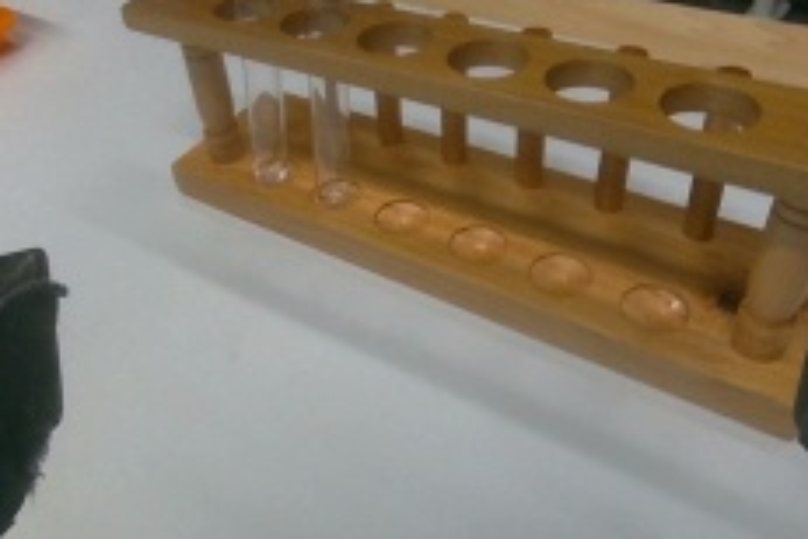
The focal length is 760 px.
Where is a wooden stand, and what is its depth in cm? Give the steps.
Location: (662, 288)
Edges: (472, 308), (537, 28)
Size in pixels = √((537 − 472)² + (308 − 28)²) = 287 px
Real size ≈ 9.0 cm
Depth = focal length × real size ÷ size in pixels = 760 × 9.0 ÷ 287 = 23.8 cm
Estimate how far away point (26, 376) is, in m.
0.078
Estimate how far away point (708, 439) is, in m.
0.210
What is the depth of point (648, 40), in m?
0.417
